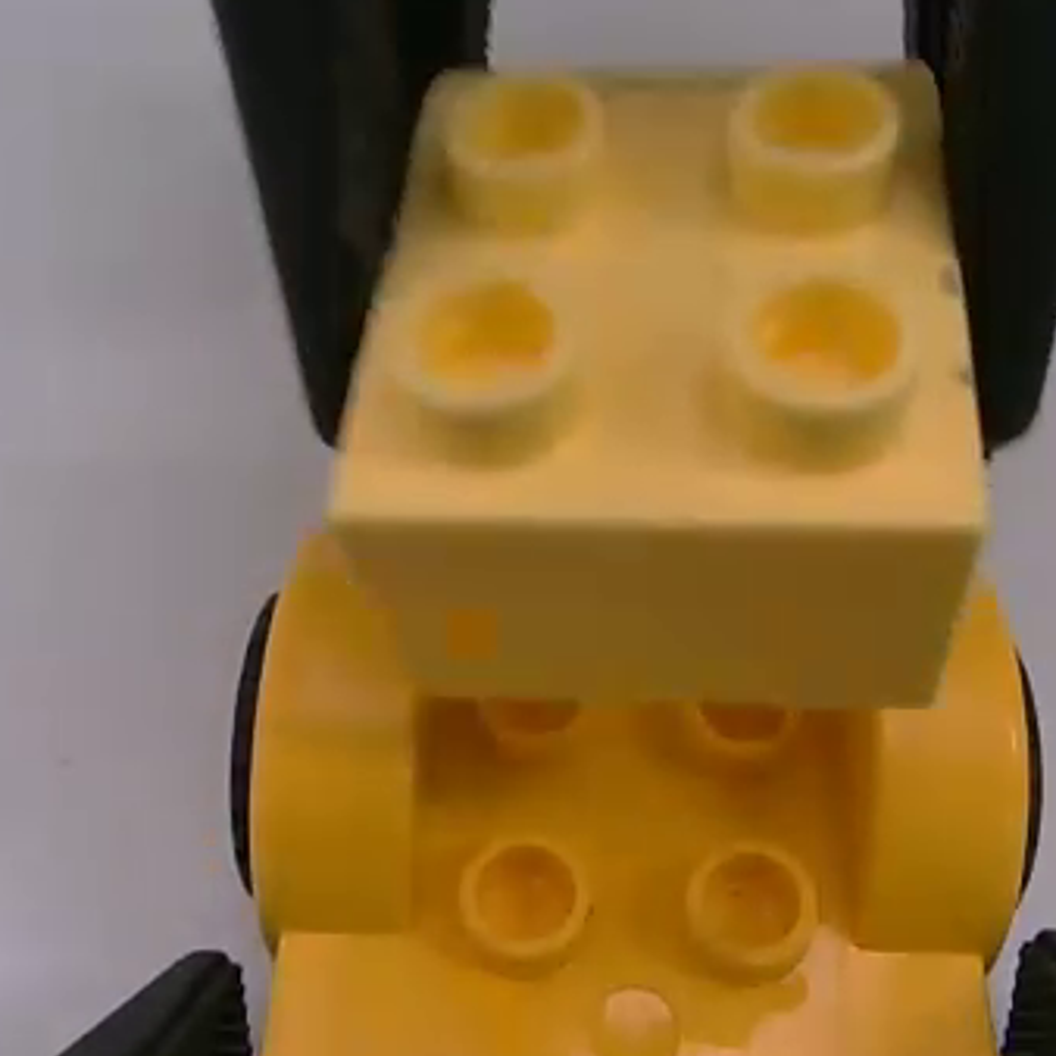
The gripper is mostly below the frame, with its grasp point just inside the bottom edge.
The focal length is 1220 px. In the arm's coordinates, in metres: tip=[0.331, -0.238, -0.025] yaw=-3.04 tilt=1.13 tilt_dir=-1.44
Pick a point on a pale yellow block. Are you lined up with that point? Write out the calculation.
Pale yellow block: pixel (660, 407)
Spot straight below the gripper: (629, 1013)
Error right in the picture ≈ 0.004 m
Error up in the picture ≈ 0.014 m
Picture right, in the arm's axes = (cos(yaw), sin(yaw)) = (cos(-3.04), sin(-3.04)) = (-0.995, -0.101)
Picture up, in the arm's axes = (-sin(yaw), cos(yaw)) = (0.101, -0.995)
Move = error right × picture right + error up × picture up = 0.004 × (-0.995, -0.101) + 0.014 × (0.101, -0.995) = (-0.003, -0.014) m
Goal = tip + move = (0.331, -0.238) + (-0.003, -0.014) = (0.328, -0.252) m
Length of the move = √((-0.003)² + (-0.014)²) = 0.014 m
Lined up (within 0.02 m)? 0.014 < 0.02, so yes
